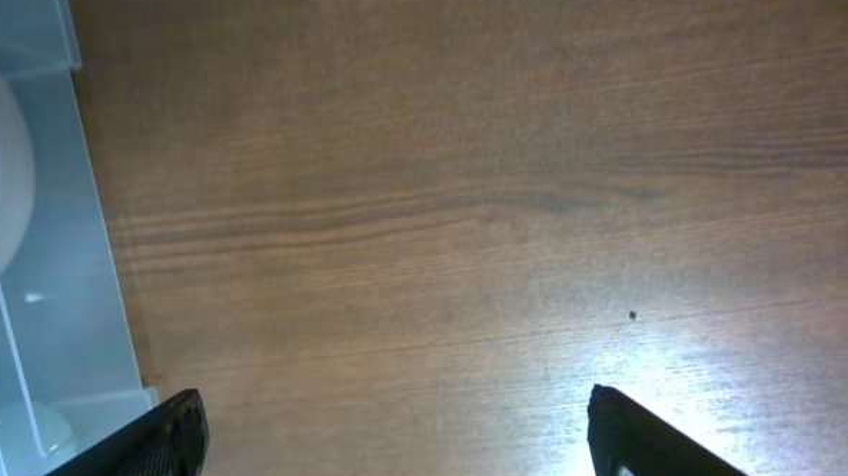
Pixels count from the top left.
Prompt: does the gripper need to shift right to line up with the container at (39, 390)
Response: Nope

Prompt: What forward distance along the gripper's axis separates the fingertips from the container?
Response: Approximately 16.3 cm

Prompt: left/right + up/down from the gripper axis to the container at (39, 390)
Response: 23.0 cm left, 14.2 cm down

